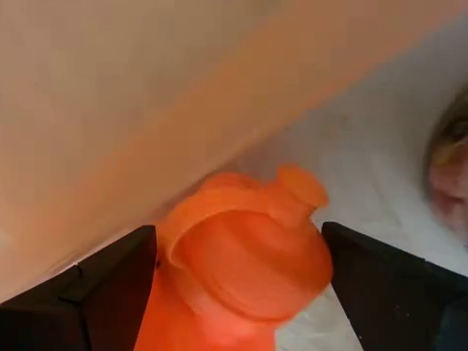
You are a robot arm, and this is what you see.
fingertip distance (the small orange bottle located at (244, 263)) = 1.8 cm
